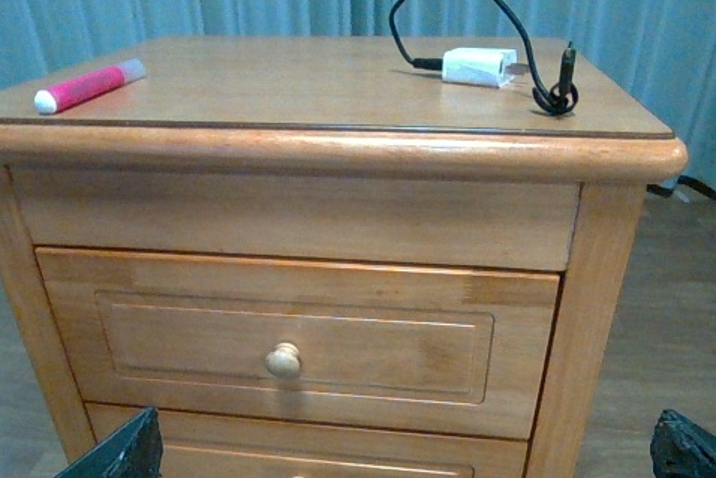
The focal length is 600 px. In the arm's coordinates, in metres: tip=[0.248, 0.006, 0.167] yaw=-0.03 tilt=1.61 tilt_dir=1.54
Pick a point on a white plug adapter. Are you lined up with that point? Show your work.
White plug adapter: pixel (481, 66)
Where the gripper would land, going straight down: below the picture
Gap right in the picture ~ 0.090 m
Gap up in the picture ~ 0.389 m
Picture right, in the arm's axes = (cos(yaw), sin(yaw)) = (cos(-0.03), sin(-0.03)) = (1.000, -0.030)
Picture up, in the arm's axes = (-sin(yaw), cos(yaw)) = (0.030, 1.000)
Move = gap right * picture right + gap up * picture up = 0.090 * (1.000, -0.030) + 0.389 * (0.030, 1.000) = (0.102, 0.386) m
Goal = tip + move = (0.248, 0.006) + (0.102, 0.386) = (0.350, 0.392) m
Distance to move = sqrt(0.102**2 + 0.386**2) = 0.399 m
Lined up (within 0.02 m)? 0.399 >= 0.02, so no
